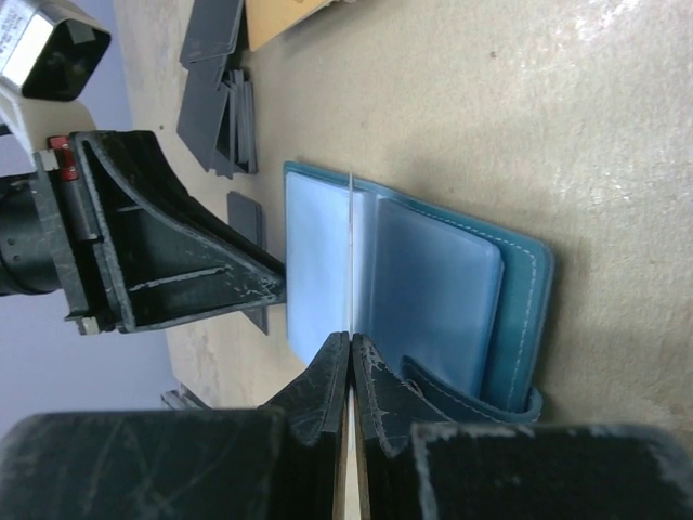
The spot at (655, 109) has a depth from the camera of 10 centimetres.
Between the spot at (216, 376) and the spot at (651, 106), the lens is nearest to the spot at (651, 106).
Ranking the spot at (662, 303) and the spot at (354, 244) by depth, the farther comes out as the spot at (354, 244).
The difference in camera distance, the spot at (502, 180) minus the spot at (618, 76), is 3 centimetres.
